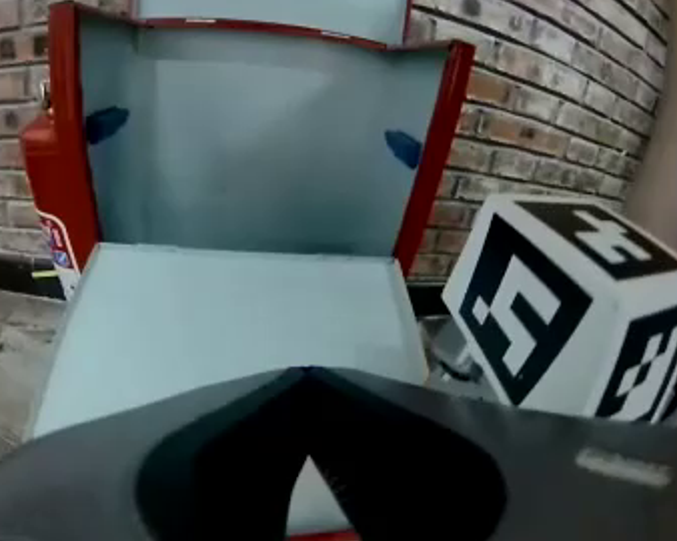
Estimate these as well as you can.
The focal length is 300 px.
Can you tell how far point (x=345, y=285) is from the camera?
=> Its depth is about 292 mm.
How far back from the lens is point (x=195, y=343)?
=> Looks like 224 mm.
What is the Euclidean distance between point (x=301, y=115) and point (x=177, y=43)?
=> I'd say 189 mm.
